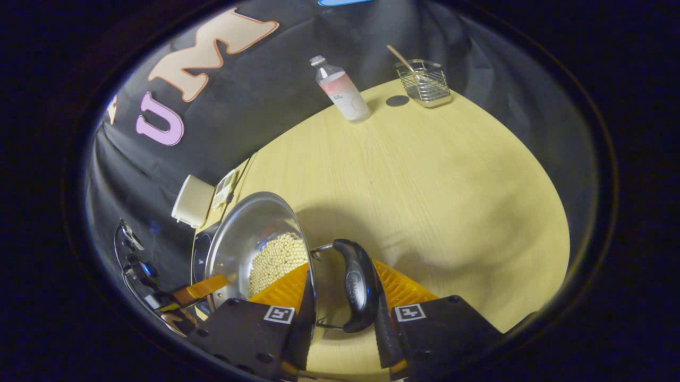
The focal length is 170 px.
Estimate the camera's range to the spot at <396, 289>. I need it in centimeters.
Roughly 9.2cm.
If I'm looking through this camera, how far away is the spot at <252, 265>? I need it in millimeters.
Depth: 254mm.
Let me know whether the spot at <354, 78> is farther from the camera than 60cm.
No
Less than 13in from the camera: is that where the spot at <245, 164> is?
No
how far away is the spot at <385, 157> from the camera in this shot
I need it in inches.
10.5in from the camera.
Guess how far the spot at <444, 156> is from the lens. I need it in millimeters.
Estimated at 213mm.
